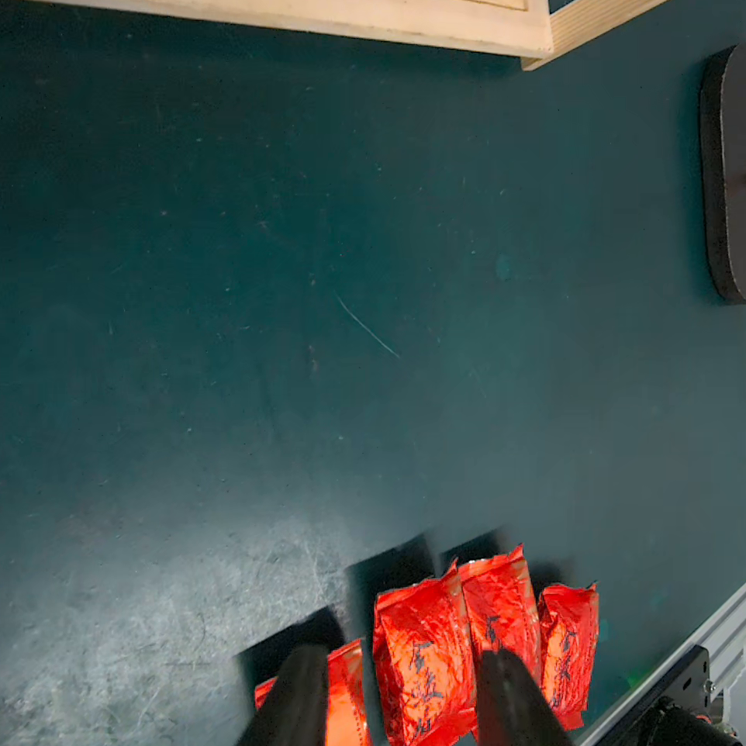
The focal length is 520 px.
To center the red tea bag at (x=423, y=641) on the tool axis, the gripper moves 0.008 m right and 0.140 m down.
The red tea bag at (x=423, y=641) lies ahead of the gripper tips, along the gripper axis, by 0.120 m.
